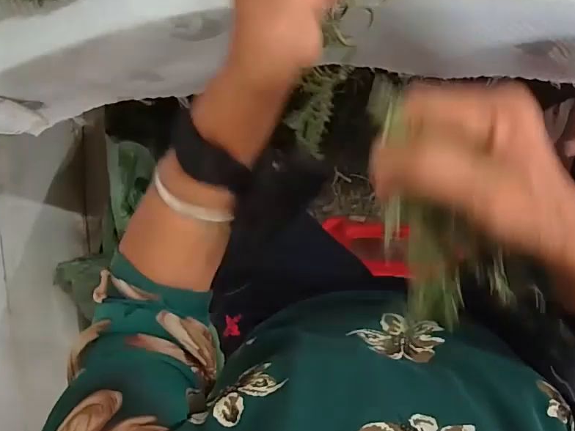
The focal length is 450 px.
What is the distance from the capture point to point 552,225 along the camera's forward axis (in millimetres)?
178

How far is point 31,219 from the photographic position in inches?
40.01

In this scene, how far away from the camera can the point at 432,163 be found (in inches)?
6.93

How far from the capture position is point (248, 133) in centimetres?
27.1

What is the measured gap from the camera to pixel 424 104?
18.3 centimetres

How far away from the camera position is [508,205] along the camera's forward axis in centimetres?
17.1

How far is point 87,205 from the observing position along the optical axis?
1269 mm

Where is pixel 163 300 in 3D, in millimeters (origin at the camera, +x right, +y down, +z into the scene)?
(-89, 58, 306)

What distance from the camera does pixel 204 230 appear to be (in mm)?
308

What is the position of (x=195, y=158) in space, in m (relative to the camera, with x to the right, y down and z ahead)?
(-0.059, -0.036, 0.278)

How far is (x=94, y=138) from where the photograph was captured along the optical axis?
1.23 meters

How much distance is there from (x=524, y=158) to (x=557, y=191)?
27mm

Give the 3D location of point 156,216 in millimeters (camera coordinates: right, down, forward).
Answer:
(-91, 0, 303)
